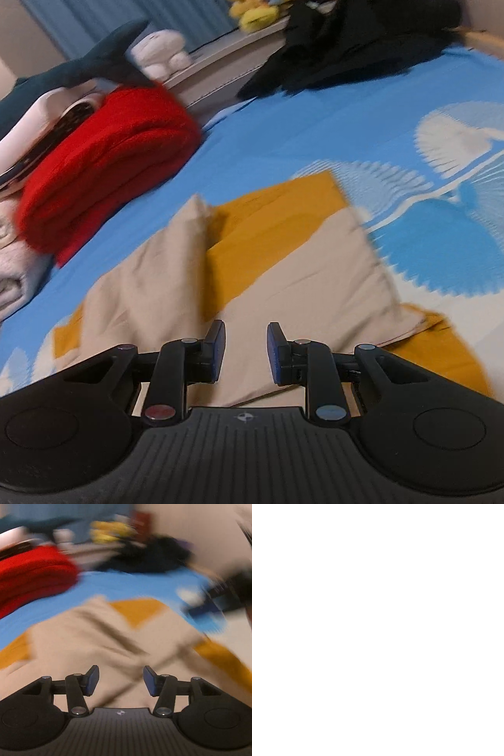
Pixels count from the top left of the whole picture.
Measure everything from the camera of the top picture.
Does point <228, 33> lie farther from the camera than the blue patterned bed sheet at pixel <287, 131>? yes
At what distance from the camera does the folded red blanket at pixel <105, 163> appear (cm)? Roughly 63.5 cm from the viewpoint.
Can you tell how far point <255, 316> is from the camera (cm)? Maybe 33.3 cm.
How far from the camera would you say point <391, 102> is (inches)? The depth is 19.3 in.
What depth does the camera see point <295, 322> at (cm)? The camera is 30.1 cm from point <295, 322>.
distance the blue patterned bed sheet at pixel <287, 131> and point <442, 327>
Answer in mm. Estimated: 512 mm.
